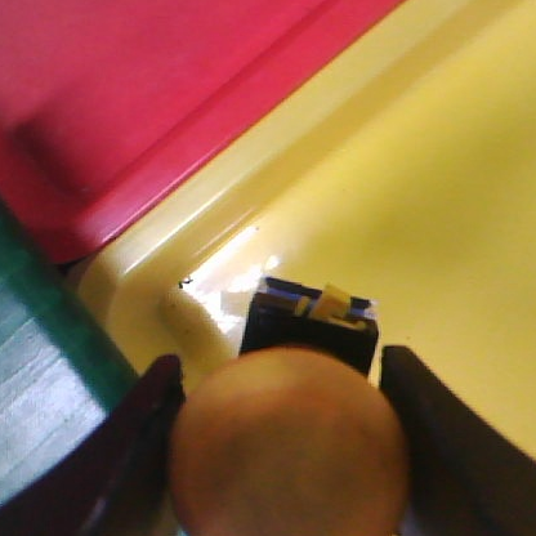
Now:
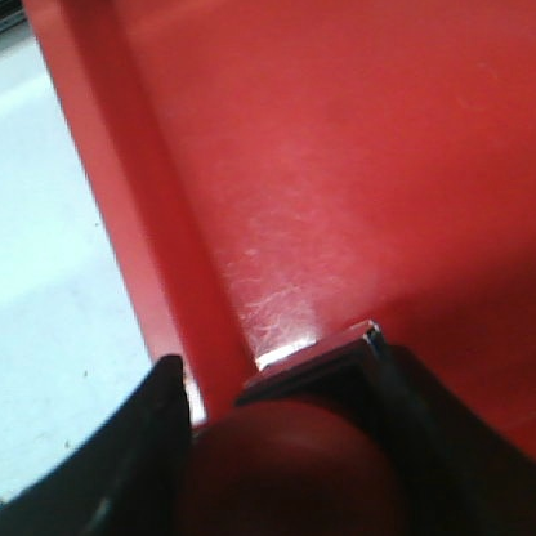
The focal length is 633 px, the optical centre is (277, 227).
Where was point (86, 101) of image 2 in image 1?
out of view
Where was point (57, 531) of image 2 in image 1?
on the gripper
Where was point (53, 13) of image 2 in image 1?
out of view
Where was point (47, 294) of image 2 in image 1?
out of view
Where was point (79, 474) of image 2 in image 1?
on the gripper
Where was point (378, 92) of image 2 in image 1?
out of view
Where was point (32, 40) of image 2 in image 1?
out of view
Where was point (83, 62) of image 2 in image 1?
out of view
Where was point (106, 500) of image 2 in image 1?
on the gripper
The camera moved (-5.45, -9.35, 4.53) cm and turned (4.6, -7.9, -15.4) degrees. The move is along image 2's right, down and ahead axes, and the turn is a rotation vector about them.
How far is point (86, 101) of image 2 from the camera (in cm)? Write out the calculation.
Same point in image 1: out of view, so can't triangulate
Depth by eye ≈ 22.7 cm
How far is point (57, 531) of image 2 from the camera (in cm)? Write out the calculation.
Same point in image 1: it moves with the camera, so can't triangulate
Depth by eye ≈ 6.5 cm
